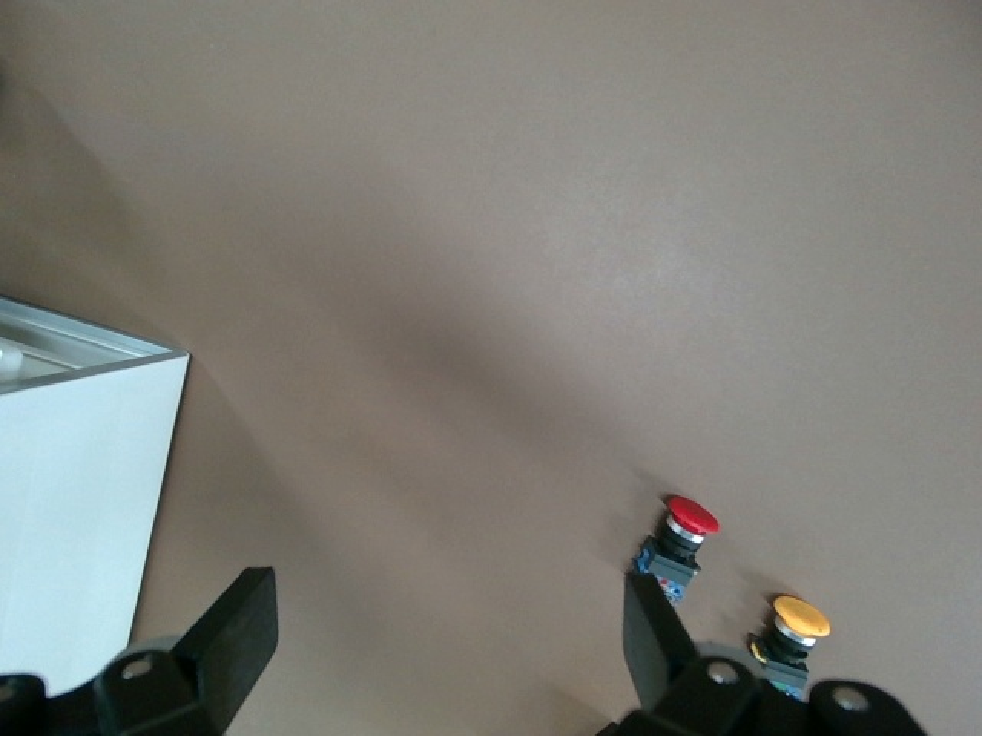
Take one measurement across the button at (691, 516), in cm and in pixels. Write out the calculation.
Real size ≈ 3.8 cm
Endpoints: (668, 501), (715, 532)
Size in pixels = sqrt((715 - 668)^2 + (532 - 501)^2) = 56 px
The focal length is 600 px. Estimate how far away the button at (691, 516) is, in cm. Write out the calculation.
Distance from the camera = focal length * real size / size in pixels = 600 * 3.8 / 56 = 40.7 cm
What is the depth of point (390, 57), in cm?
42.0
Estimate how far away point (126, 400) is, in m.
0.406
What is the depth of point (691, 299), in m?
0.426
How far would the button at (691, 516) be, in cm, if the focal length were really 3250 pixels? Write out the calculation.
Distance from the camera = focal length * real size / size in pixels = 3250 * 3.8 / 56 = 220.5 cm
